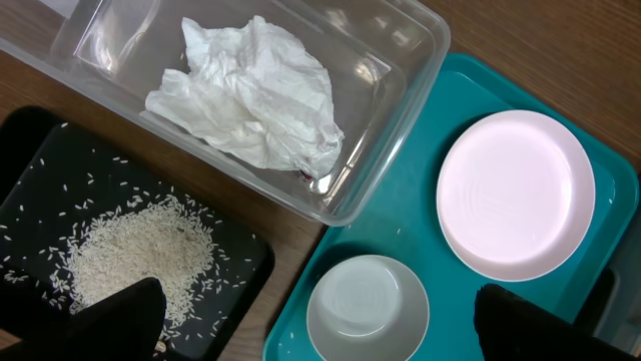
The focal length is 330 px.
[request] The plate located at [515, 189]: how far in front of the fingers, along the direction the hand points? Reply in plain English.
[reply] The axial distance from the jaws to the plate located at [515, 189] is 26.2 cm.
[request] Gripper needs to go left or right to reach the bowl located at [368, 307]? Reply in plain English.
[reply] The side of the gripper that the bowl located at [368, 307] is on is the right.
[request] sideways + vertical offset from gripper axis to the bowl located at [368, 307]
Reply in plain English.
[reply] In the tool frame, pointing the fingers straight at the bowl located at [368, 307] calls for a shift of 5.2 cm to the right and 20.9 cm down.
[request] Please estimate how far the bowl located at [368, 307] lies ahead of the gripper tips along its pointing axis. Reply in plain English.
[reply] Along the gripper's pointing direction, the bowl located at [368, 307] lies ahead of the fingertips by 18.9 cm.
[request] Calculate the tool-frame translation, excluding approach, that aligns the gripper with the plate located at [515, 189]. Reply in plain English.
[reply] In the gripper's frame, pointing the fingers straight at the plate located at [515, 189] calls for a shift of 22.4 cm to the right and 10.0 cm down.
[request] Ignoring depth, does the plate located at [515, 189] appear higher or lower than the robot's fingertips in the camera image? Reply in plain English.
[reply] In the camera image, the plate located at [515, 189] appears higher than the robot's fingertips.
